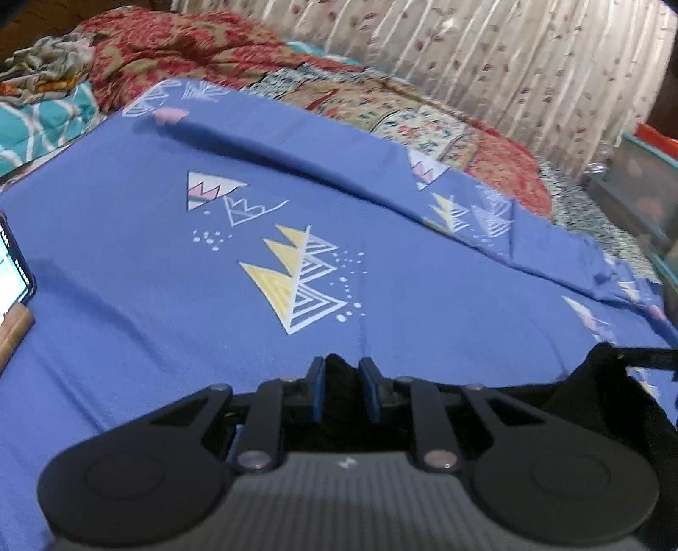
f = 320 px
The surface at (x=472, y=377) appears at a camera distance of 251 millimetres.
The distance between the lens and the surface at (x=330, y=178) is 427 millimetres.
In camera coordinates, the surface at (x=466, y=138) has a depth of 610 millimetres.
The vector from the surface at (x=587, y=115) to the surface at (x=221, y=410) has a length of 1625 millimetres.
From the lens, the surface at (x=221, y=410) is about 78 millimetres away.
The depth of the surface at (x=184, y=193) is 309 millimetres.
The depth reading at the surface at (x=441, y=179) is 501 millimetres.
